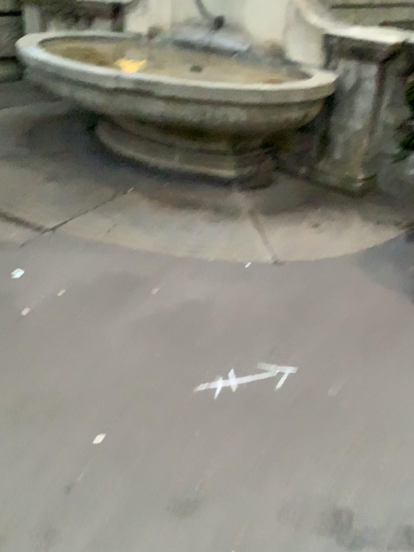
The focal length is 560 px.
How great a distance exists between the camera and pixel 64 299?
2.73 metres

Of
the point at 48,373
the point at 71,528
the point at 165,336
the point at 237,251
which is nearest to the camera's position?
the point at 71,528

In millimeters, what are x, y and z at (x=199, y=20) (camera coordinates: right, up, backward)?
(-62, 2168, -4759)

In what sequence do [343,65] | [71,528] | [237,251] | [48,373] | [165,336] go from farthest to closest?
[343,65]
[237,251]
[165,336]
[48,373]
[71,528]

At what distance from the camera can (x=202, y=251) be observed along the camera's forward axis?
3275 millimetres

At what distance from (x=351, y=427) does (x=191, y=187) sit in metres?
2.53

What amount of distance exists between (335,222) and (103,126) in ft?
6.95

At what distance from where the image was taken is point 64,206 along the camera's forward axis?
3779 mm

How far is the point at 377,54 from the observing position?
145 inches

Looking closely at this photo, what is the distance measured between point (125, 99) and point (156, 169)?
905 mm

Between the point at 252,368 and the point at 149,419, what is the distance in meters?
0.52

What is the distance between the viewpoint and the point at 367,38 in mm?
3583

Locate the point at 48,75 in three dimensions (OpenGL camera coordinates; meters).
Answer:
(-1.11, 1.40, -3.94)

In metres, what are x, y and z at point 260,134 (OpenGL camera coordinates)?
(0.36, 0.95, -3.78)

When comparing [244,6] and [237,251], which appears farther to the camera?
[244,6]

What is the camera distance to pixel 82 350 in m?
2.37

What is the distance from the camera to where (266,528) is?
1.64m

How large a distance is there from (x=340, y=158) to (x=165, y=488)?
3.03m

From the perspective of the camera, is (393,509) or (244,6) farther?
(244,6)

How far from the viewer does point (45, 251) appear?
10.4 feet

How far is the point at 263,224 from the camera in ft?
12.0

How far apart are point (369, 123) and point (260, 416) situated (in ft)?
8.81

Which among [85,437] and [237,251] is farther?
[237,251]
